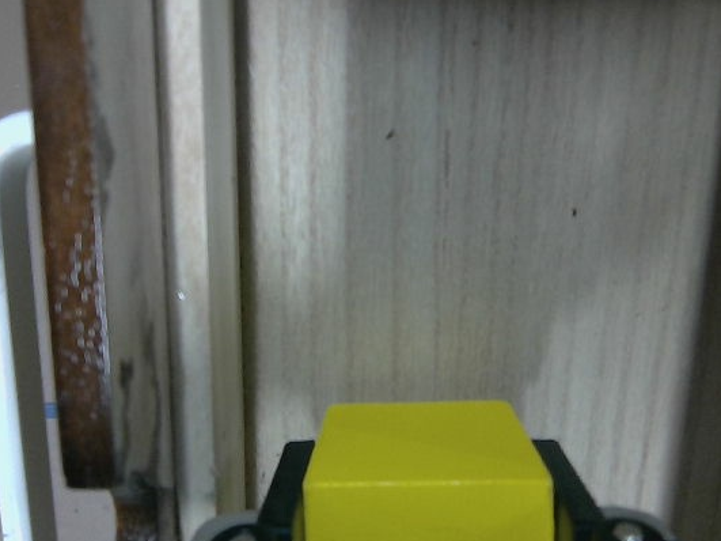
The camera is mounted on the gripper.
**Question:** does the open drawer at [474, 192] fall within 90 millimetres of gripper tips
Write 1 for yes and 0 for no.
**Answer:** 1

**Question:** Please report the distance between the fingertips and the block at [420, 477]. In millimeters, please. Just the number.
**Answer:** 31

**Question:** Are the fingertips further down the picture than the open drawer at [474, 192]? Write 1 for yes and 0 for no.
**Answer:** 1

